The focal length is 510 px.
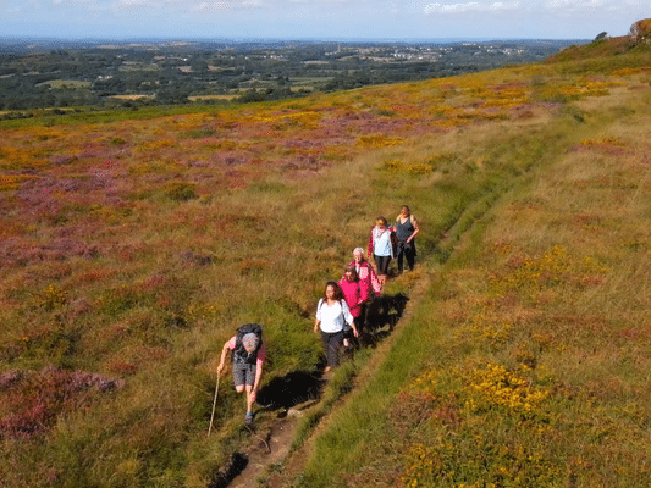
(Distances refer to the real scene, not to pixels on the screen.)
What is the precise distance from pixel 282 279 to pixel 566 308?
22.2 ft

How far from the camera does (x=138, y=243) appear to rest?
16052 millimetres

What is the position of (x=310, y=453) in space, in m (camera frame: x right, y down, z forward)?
(-0.22, 3.17, 7.74)

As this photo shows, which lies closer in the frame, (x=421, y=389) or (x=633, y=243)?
(x=421, y=389)

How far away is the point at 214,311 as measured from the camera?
1167cm

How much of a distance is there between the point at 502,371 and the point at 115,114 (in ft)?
240

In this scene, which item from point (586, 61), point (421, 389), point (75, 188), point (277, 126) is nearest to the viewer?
point (421, 389)

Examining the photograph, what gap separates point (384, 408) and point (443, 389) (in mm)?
1005

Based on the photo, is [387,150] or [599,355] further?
[387,150]

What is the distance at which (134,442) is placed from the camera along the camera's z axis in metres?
7.59

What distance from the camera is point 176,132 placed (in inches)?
1654

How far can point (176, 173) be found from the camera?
86.4 ft

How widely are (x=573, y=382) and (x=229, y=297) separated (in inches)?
302

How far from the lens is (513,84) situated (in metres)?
54.0

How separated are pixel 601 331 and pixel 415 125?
29220 millimetres

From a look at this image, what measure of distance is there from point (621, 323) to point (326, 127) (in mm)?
31378

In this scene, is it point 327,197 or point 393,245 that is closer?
point 393,245

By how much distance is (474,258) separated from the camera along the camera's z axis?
46.3ft

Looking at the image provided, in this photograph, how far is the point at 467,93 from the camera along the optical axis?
5143cm

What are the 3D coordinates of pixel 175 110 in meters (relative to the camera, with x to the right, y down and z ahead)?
(-20.81, -18.55, 71.32)

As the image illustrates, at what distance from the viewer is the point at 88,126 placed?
5241 centimetres

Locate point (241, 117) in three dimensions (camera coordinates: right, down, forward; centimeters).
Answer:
(-820, -1232, 4999)

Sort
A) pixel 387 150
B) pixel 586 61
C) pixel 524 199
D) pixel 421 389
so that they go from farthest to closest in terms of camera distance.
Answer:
1. pixel 586 61
2. pixel 387 150
3. pixel 524 199
4. pixel 421 389
